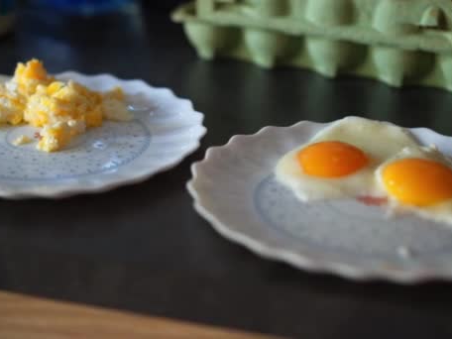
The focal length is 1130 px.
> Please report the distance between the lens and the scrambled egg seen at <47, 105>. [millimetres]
683
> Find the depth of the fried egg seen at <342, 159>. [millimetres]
618
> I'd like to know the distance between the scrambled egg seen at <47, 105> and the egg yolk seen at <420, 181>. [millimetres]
232
